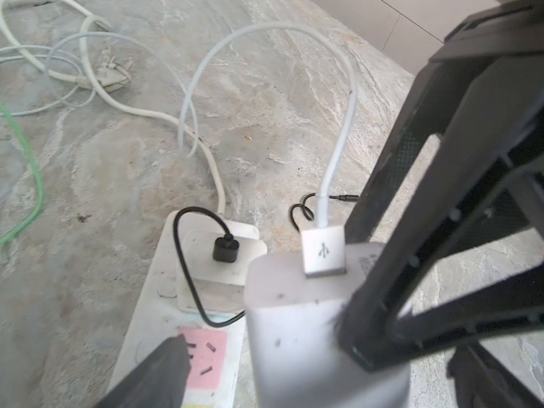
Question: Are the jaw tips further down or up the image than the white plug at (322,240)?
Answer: down

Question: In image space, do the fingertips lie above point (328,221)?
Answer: no

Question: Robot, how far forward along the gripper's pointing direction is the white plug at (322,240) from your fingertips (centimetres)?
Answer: 2.2 cm

